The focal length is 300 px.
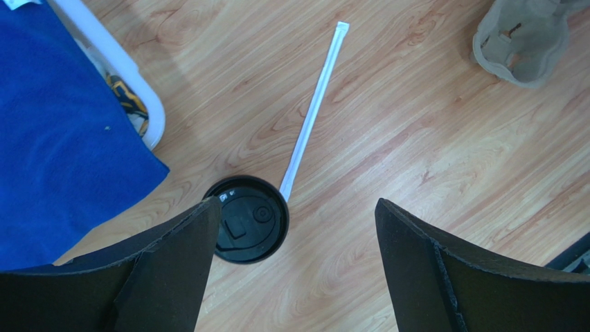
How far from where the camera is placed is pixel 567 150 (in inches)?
16.01

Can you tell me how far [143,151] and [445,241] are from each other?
253 mm

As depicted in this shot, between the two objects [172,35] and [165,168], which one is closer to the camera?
[165,168]

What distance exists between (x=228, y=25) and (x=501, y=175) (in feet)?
1.35

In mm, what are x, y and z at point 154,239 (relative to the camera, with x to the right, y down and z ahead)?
(-44, 21, 90)

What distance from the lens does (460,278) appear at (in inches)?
2.82

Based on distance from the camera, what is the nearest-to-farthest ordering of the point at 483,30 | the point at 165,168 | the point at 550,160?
1. the point at 165,168
2. the point at 483,30
3. the point at 550,160

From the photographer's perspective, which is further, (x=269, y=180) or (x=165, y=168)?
(x=269, y=180)

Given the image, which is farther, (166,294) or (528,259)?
(528,259)

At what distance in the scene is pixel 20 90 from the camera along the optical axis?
255 mm

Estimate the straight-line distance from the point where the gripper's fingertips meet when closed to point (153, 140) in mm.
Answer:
185

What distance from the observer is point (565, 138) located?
40.5 cm

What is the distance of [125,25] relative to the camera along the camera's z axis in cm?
36.5

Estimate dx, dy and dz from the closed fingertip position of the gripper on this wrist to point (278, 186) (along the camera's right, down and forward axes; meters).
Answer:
(-0.026, 0.004, 0.237)

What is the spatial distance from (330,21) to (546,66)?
10.44 inches

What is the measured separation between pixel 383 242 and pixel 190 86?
32.6 cm

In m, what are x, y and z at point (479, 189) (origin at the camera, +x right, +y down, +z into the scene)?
(0.243, 0.028, 0.402)

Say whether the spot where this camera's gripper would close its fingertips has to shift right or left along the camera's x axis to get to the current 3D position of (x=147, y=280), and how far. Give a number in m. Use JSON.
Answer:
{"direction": "left", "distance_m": 0.039}

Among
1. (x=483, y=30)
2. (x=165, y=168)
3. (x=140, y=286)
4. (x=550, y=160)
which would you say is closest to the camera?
(x=140, y=286)

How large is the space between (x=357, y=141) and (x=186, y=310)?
31.8 cm

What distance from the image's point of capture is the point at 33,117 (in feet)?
0.84

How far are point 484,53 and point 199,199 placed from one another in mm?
418

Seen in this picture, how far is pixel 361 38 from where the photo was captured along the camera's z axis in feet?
1.26

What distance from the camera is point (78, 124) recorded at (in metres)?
0.26

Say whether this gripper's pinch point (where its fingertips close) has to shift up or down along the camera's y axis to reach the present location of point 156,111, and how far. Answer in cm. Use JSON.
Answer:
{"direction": "up", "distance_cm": 7.0}

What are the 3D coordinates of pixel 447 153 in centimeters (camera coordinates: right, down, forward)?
(19.7, -2.0, 39.7)

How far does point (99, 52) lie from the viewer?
0.27 m
